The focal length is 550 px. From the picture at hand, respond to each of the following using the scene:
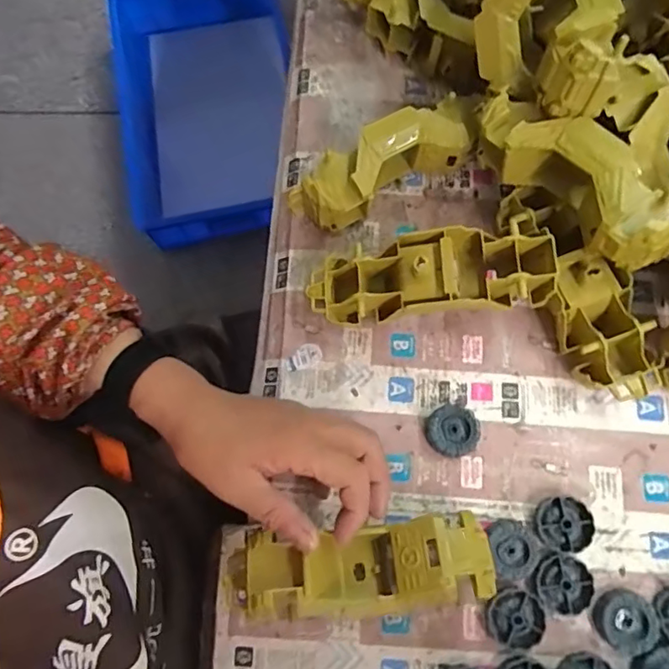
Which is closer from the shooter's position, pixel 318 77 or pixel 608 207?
pixel 608 207

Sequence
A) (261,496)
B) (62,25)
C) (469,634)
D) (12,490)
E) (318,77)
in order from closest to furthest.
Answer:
(12,490)
(261,496)
(469,634)
(318,77)
(62,25)

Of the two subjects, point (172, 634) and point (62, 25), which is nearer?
point (172, 634)

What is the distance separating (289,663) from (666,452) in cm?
31.6

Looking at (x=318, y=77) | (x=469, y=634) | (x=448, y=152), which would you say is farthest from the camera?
(x=318, y=77)

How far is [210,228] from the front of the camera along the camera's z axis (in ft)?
4.151

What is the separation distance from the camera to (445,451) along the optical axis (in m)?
0.405

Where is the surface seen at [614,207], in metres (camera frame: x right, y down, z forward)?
(0.183, -0.083, 0.357)

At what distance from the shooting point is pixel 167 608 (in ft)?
1.362

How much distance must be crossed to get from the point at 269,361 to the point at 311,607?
18.8 centimetres

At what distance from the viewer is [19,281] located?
1.225ft

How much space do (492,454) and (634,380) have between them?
115 millimetres

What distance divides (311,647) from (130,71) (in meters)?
1.548

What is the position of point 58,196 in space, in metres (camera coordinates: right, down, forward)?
(-0.718, -0.360, 1.419)

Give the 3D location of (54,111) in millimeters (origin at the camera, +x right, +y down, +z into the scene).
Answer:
(-749, -596, 1458)

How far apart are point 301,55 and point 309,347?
0.297 metres

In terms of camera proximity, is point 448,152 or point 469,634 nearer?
point 469,634

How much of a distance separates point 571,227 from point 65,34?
1674mm

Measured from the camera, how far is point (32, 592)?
28.2 cm

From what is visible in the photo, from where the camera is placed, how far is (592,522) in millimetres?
386

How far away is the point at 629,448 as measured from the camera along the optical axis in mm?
411

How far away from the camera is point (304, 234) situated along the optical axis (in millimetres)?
473

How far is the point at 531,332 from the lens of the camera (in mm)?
439
